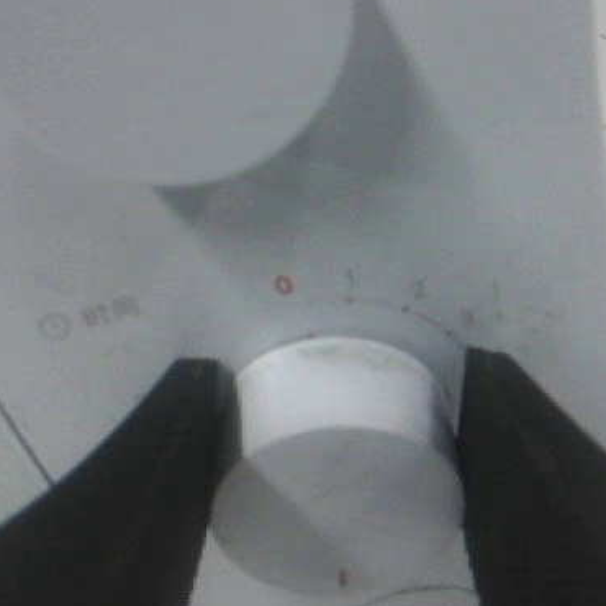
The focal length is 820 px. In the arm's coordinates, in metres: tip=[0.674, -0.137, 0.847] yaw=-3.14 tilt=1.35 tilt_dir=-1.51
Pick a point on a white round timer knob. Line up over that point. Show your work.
White round timer knob: pixel (328, 454)
Going straight down, the gripper lands at: (336, 415)
Error right in the image ≈ 0.000 m
Error up in the image ≈ -0.012 m
Image right, in the arm's axes = (cos(yaw), sin(yaw)) = (cos(-3.14), sin(-3.14)) = (-1.000, -0.002)
Image up, in the arm's axes = (-sin(yaw), cos(yaw)) = (0.002, -1.000)
Move = error right · image right + error up · image up = 0.000 · (-1.000, -0.002) + (-0.012) · (0.002, -1.000) = (0.000, 0.012) m
New position = tip + move = (0.674, -0.137) + (0.000, 0.012) = (0.674, -0.125) m
Distance to move = √(0.000² + 0.012²) = 0.012 m
Lined up to begin with (within 0.02 m)? 0.012 < 0.02, so yes
